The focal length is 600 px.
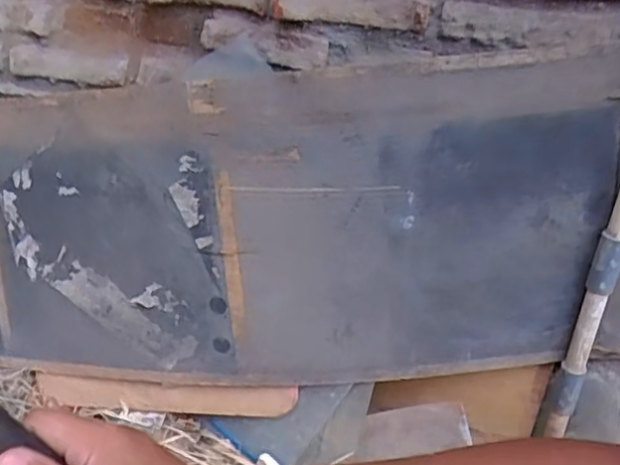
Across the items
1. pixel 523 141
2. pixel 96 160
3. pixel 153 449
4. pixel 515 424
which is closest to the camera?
pixel 153 449

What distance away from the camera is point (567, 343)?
877 millimetres

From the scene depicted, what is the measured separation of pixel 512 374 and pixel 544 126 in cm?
38.8

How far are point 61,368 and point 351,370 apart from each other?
1.576ft

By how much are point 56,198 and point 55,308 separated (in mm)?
180

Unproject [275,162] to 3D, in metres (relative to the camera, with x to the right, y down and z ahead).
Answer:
(-0.045, -0.092, 0.786)

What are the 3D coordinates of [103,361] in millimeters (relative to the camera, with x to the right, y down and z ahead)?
(-325, 203, 946)

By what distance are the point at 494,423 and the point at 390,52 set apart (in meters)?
0.604

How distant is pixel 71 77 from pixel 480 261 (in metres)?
0.722

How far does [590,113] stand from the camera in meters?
0.782

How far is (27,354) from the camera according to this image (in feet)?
3.284

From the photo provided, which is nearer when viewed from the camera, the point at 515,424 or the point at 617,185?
the point at 617,185

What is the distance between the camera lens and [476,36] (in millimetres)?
957

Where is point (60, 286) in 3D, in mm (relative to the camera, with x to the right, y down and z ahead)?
(-390, 85, 939)

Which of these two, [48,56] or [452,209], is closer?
[452,209]

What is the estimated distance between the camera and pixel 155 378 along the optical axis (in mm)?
926

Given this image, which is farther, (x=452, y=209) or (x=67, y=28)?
(x=67, y=28)

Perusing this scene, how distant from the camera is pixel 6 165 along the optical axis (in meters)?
0.940

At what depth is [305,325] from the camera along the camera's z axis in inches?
33.43

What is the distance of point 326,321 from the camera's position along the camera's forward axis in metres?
0.843

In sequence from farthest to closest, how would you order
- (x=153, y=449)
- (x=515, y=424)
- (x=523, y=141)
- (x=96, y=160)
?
(x=515, y=424) → (x=96, y=160) → (x=523, y=141) → (x=153, y=449)

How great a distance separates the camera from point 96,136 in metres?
0.864

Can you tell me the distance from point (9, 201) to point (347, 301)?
55.8 centimetres
